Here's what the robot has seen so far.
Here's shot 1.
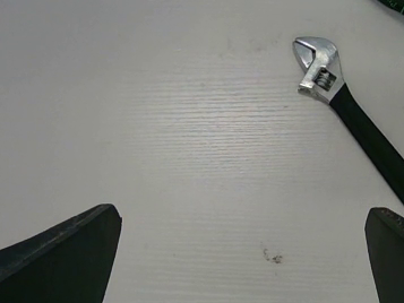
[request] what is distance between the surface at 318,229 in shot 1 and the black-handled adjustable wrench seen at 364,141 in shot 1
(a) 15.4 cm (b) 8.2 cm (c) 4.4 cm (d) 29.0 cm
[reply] (b) 8.2 cm
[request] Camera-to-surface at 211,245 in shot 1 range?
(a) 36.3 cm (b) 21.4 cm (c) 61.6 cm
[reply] (a) 36.3 cm
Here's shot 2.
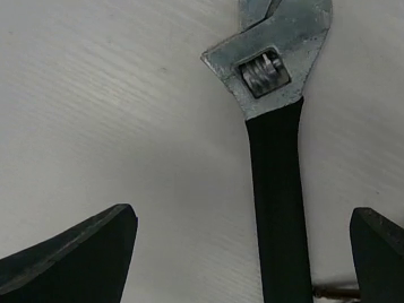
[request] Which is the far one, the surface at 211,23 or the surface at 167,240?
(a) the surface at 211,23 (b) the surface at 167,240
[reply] (b) the surface at 167,240
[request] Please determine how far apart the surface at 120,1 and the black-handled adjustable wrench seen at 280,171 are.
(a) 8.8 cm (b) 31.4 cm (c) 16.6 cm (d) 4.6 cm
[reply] (a) 8.8 cm
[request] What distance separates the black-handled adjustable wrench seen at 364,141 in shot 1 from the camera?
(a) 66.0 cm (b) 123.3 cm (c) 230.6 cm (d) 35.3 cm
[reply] (d) 35.3 cm
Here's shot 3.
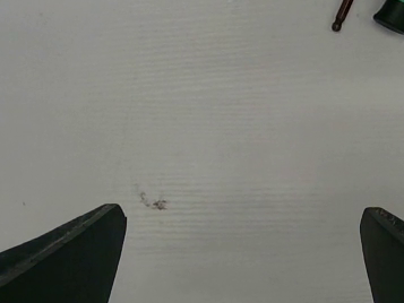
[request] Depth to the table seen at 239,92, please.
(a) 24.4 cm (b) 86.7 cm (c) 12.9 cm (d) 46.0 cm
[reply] (a) 24.4 cm
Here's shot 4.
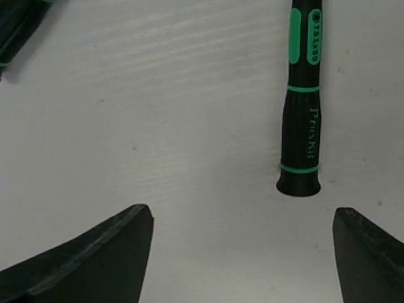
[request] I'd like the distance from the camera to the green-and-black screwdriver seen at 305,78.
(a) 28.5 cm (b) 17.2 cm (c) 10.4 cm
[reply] (b) 17.2 cm
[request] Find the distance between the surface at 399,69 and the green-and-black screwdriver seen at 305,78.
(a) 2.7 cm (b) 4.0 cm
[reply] (b) 4.0 cm
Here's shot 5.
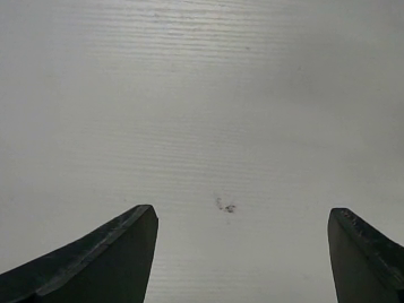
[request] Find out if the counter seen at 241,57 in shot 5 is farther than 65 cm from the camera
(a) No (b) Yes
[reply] (a) No
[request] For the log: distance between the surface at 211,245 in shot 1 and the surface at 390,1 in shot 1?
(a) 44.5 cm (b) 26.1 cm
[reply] (b) 26.1 cm
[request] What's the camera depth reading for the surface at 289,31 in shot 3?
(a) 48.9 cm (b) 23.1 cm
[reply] (b) 23.1 cm
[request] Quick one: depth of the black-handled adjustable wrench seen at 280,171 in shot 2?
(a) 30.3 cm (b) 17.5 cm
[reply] (b) 17.5 cm
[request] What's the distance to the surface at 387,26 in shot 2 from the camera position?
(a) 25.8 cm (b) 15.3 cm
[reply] (b) 15.3 cm
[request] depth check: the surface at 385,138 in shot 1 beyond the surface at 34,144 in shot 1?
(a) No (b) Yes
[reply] (a) No
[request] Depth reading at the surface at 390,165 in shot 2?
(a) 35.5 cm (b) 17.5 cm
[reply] (b) 17.5 cm
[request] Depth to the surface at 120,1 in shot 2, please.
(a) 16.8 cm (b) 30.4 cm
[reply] (a) 16.8 cm
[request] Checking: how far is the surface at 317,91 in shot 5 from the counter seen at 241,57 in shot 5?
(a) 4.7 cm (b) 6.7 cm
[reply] (b) 6.7 cm
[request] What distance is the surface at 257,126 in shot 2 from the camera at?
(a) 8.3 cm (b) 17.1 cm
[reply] (b) 17.1 cm
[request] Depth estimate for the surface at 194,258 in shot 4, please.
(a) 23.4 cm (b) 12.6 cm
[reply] (a) 23.4 cm
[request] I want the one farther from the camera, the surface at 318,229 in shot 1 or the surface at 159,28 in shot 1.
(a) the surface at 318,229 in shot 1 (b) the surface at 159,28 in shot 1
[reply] (b) the surface at 159,28 in shot 1
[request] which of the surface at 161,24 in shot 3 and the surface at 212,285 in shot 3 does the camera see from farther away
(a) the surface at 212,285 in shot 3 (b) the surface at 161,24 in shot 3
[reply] (a) the surface at 212,285 in shot 3
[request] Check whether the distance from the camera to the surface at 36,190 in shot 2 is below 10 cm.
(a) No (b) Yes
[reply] (a) No
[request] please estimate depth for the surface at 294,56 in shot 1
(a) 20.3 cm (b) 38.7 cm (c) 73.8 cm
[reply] (b) 38.7 cm
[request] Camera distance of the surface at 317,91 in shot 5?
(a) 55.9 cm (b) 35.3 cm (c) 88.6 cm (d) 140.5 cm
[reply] (b) 35.3 cm
